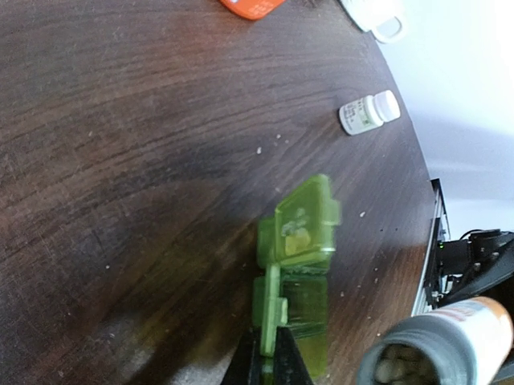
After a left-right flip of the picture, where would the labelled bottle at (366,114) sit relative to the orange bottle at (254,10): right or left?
left
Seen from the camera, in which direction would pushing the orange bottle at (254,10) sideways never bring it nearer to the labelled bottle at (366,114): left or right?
left
